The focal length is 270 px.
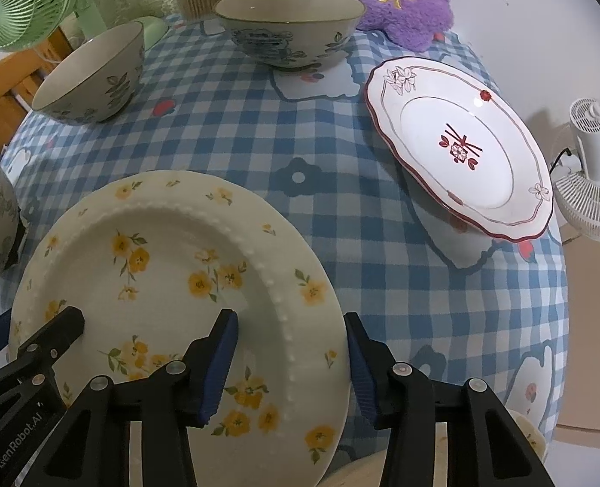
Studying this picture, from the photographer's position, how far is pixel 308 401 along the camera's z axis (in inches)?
3.52

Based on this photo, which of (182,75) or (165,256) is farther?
(182,75)

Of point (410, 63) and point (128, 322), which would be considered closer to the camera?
point (128, 322)

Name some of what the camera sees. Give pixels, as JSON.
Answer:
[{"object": "white fan", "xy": [595, 170]}]

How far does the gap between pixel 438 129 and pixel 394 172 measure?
6.7 cm

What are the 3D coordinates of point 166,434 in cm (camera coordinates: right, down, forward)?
(-3.2, 4.7, 4.6)

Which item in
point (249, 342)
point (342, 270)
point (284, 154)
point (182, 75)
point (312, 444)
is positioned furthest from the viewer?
point (182, 75)

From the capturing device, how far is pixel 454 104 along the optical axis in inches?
7.51

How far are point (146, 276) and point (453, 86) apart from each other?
11.27 inches

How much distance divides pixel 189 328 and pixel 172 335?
0.011 meters

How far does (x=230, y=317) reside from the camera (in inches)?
4.20

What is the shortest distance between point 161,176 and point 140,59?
0.137m

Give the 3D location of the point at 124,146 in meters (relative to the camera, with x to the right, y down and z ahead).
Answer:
(-0.146, -0.083, 0.176)

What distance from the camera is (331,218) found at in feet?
0.515

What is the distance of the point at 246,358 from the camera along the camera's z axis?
0.112 m

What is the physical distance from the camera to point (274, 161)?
0.558 ft

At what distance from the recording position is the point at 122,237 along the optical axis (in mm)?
127

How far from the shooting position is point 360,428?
11.7 centimetres
